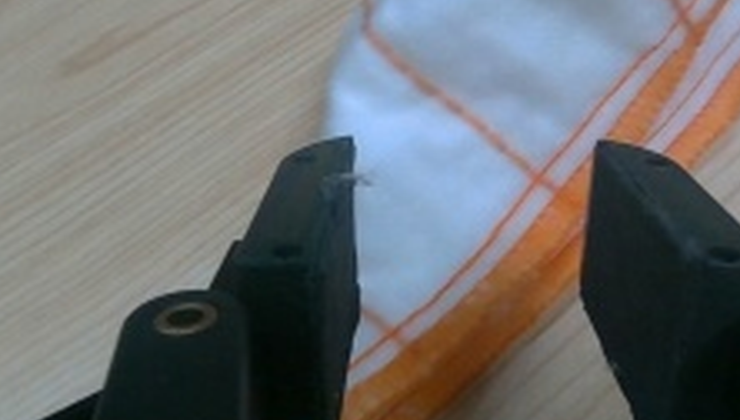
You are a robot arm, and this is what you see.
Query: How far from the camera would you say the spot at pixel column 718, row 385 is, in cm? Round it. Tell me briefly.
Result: Around 7 cm.
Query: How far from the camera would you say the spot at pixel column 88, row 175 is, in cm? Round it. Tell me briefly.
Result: Around 18 cm.
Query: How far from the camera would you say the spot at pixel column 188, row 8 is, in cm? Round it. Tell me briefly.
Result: Around 20 cm.
